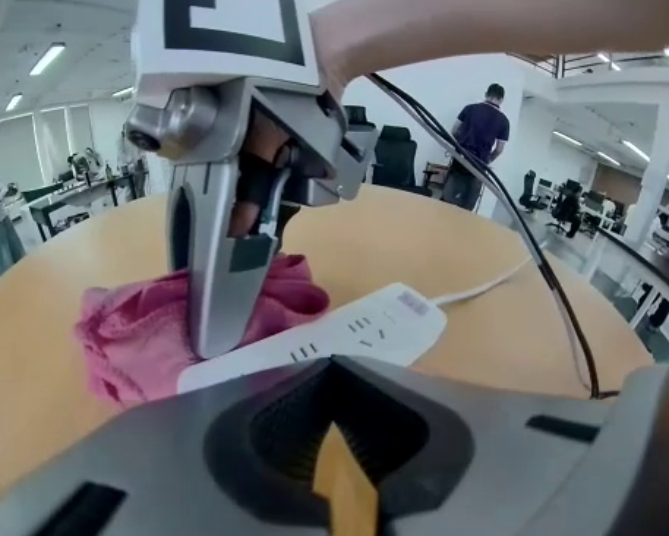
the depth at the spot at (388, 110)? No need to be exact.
220 centimetres.
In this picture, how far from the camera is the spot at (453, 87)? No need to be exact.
195 centimetres.
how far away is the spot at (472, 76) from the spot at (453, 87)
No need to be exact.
30 centimetres.
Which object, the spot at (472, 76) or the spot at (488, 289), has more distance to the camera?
The spot at (472, 76).
